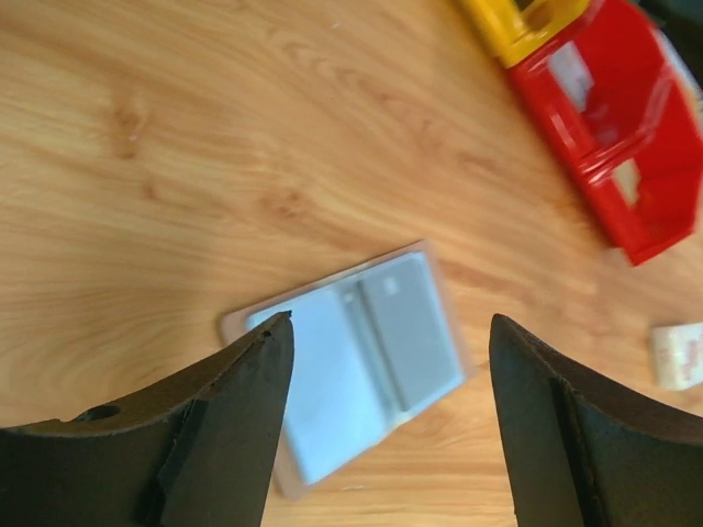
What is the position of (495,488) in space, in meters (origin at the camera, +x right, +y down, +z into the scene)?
(0.107, 0.166, 0.338)

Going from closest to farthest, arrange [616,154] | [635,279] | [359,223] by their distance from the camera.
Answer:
[359,223] < [616,154] < [635,279]

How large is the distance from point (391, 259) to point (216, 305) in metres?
0.11

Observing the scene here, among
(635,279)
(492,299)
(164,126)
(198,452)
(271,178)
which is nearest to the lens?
(198,452)

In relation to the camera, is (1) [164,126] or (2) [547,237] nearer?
(1) [164,126]

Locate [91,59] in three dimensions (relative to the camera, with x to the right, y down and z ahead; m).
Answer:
(-0.122, -0.096, 0.235)

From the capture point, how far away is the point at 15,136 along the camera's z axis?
0.21 metres

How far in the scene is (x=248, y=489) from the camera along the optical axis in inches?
4.12

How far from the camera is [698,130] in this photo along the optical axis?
48.4 cm

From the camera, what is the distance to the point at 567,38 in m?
0.38

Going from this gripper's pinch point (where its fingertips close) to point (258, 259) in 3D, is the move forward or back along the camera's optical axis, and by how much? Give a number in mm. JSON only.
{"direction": "forward", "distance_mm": 116}

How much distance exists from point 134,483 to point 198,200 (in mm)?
207

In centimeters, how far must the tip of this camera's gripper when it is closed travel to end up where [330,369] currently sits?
12.4

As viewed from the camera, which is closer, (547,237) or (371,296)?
(371,296)

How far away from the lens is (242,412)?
0.327 feet

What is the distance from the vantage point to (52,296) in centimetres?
21.1

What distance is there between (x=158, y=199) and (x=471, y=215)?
0.749 ft

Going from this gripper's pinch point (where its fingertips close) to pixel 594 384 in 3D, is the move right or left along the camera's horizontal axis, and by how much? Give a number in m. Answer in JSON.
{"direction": "right", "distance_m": 0.035}

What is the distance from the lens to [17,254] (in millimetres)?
207

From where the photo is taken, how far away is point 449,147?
367 mm

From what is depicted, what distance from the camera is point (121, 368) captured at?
0.22 m

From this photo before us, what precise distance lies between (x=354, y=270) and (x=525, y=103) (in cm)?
26.4

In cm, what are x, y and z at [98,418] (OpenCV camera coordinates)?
(-3.7, 2.3, 7.3)

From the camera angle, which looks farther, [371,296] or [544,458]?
[371,296]

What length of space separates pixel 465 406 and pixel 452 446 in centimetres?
2.9

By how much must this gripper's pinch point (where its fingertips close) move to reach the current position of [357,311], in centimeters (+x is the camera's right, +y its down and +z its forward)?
(-0.8, 0.9, 13.4)

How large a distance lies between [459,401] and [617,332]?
247 mm
